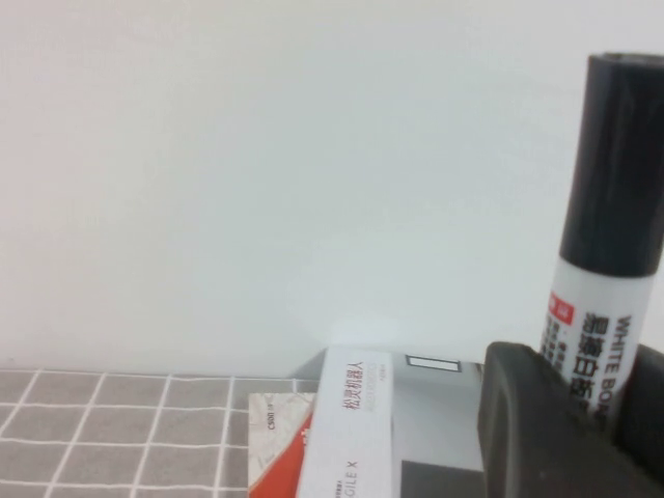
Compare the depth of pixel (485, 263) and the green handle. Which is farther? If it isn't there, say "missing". missing
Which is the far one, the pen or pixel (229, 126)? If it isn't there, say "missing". Between the pen and pixel (229, 126), the greater distance from the camera belongs to pixel (229, 126).
